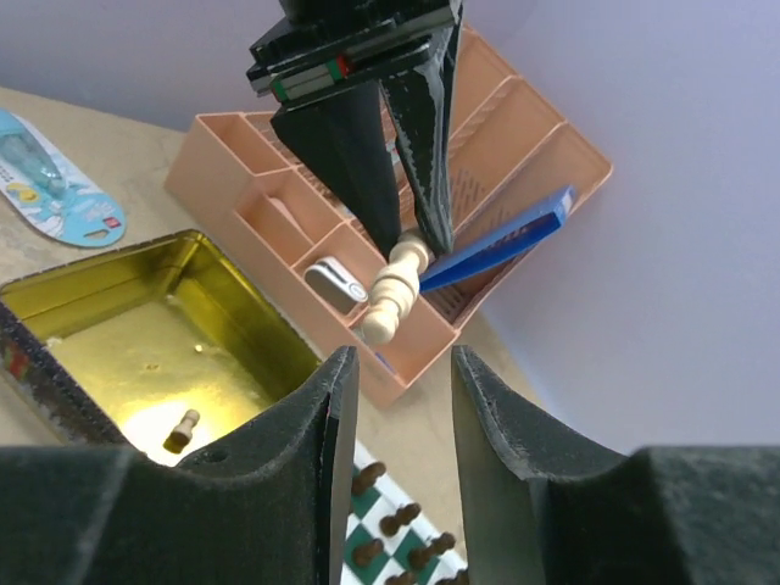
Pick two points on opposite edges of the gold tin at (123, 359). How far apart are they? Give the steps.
Real span ≈ 18.0 cm
Opposite edges: (54, 425), (228, 262)
Apparent span = √((228 - 54)² + (425 - 262)²) = 238 px
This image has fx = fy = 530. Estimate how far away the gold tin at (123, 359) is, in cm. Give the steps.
Depth = focal length · real span / apparent span = 530 · 18.0 / 238 = 40.1 cm
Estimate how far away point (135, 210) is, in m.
0.49
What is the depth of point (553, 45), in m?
0.75
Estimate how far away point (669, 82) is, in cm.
65.6
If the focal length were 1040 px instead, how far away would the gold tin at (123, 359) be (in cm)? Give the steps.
Depth = focal length · real span / apparent span = 1040 · 18.0 / 238 = 78.7 cm
